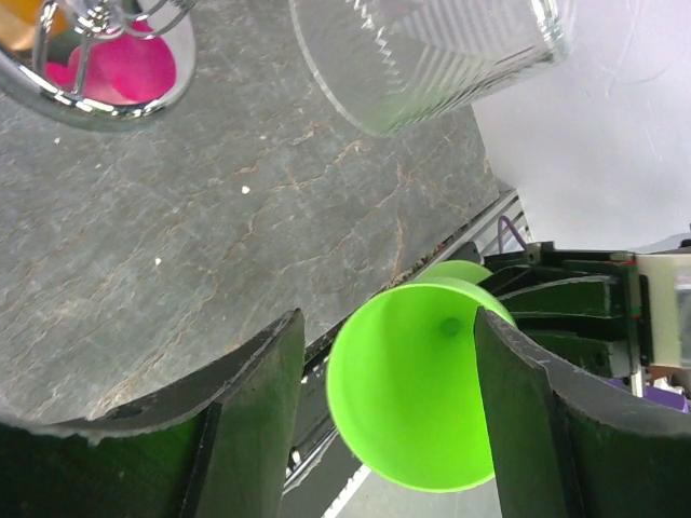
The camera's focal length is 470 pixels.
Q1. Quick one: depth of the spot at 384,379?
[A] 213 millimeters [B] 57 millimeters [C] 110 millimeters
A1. [A]

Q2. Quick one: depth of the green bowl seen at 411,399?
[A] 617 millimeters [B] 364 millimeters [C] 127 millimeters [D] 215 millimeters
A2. [D]

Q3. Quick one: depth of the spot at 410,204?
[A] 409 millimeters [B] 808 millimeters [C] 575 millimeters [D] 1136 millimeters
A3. [C]

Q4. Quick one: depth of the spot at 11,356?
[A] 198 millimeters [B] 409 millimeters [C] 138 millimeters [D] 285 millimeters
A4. [D]

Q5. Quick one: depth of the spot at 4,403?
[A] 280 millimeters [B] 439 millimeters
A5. [A]

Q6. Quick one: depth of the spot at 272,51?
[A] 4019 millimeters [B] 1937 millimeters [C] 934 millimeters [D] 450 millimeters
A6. [D]

